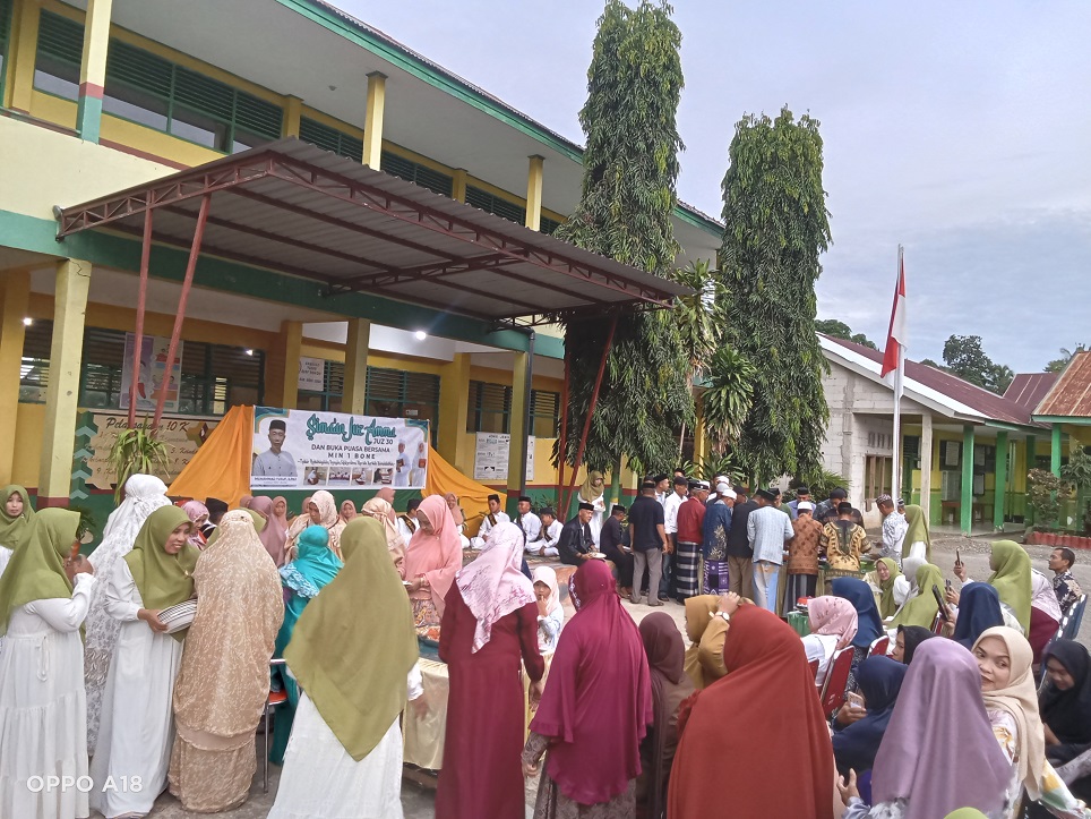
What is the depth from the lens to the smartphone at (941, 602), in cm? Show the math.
Opposite edges: (934, 585), (947, 619)
Physical span parallel to the image plane ≈ 17.3 cm
Span in pixels = √((947 - 934)² + (619 - 585)²) = 36 px
Focal length ≈ 850 px
Distance from the camera = focal length × physical span / span in pixels = 850 × 17.3 / 36 = 408.5 cm
